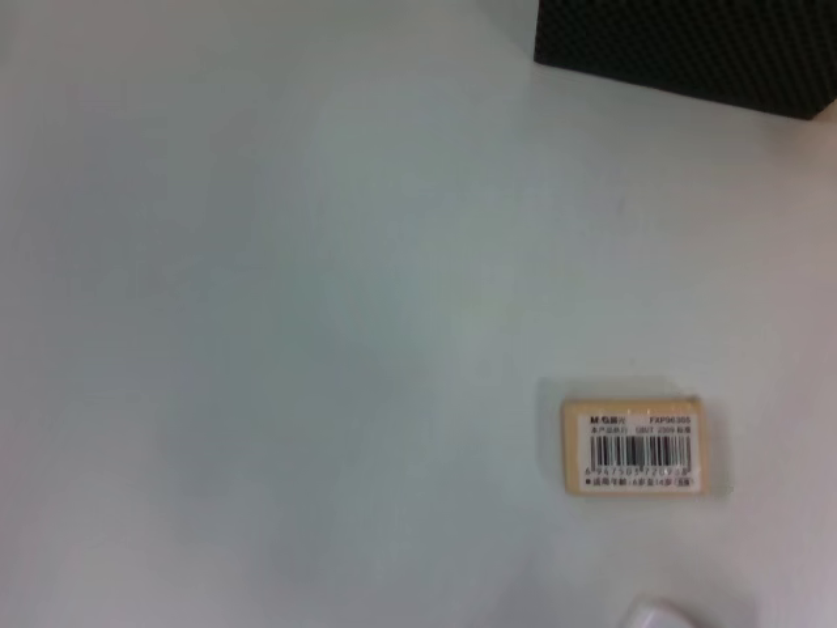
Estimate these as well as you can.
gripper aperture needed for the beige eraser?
About 2.1 cm.
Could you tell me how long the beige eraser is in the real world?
About 3.1 cm.
